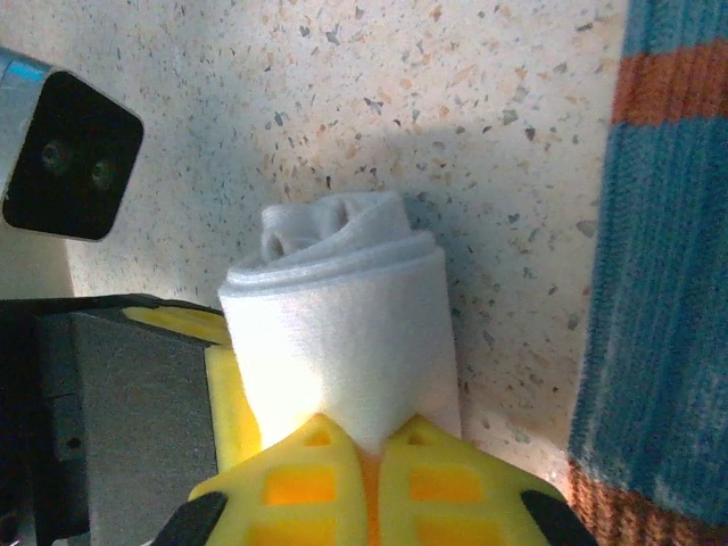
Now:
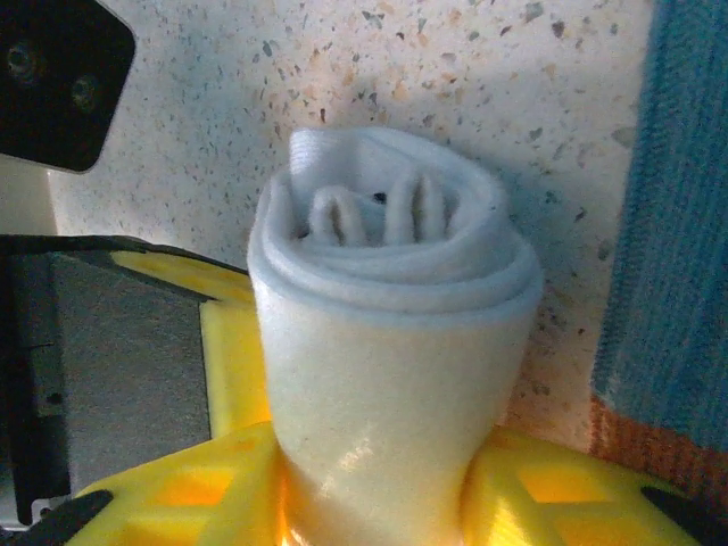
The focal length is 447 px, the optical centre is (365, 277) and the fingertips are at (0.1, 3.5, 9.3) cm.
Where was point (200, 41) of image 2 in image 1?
[217, 105]
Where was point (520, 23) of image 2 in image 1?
[498, 125]
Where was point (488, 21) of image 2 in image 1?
[472, 119]
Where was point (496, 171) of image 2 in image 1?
[481, 246]
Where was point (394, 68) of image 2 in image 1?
[391, 149]
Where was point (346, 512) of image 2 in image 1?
out of view
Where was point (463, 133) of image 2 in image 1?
[452, 211]
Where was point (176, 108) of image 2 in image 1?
[193, 161]
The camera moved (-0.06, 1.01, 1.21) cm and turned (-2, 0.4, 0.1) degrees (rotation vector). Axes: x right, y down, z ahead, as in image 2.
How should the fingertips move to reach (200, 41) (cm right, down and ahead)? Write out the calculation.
In image 1: (217, 105)
Lens distortion: small
Corrected for the turn = (217, 105) rotated by (2, -0.4, -0.1) degrees = (211, 87)
Parallax in y = 87 − 41 = 46 px
Pixels from centre = 87 − 277 = -190 px
Depth = (focal length × move down − pixels from centre × move ahead) ÷ parallax = (447 × 1.01 − (-190) × 1.21) ÷ 46 = (451.47 − (-229.9)) ÷ 46 = 681.37 ÷ 46 = 14.8 cm
Right of the camera = (x − centre x) × depth ÷ focal length = (200 − 365) × 14.8 ÷ 447 = -5.5 cm
Down from the camera = (y − centre y) × depth ÷ focal length = (41 − 277) × 14.8 ÷ 447 = -7.8 cm
Offset = (right, down, depth) − fingertips = (-5.5, -7.8, 14.8) − (0.1, 3.5, 9.3) = (-5.6, -11.3, 5.5) cm
Between the fingers? no
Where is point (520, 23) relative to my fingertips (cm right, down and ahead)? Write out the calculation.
In image 1: (498, 125)
Lens distortion: small
Corrected for the turn = (498, 125) rotated by (2, -0.4, -0.1) degrees = (496, 107)
Parallax in y = 107 − 23 = 84 px
Pixels from centre = 107 − 277 = -170 px
Depth = (focal length × move down − pixels from centre × move ahead) ÷ parallax = (447 × 1.01 − (-170) × 1.21) ÷ 84 = (451.47 − (-205.7)) ÷ 84 = 657.17 ÷ 84 = 7.8 cm
Right of the camera = (x − centre x) × depth ÷ focal length = (520 − 365) × 7.8 ÷ 447 = 2.7 cm
Down from the camera = (y − centre y) × depth ÷ focal length = (23 − 277) × 7.8 ÷ 447 = -4.4 cm
Offset = (right, down, depth) − fingertips = (2.7, -4.4, 7.8) − (0.1, 3.5, 9.3) = (2.6, -7.9, -1.5) cm
Between the fingers? no
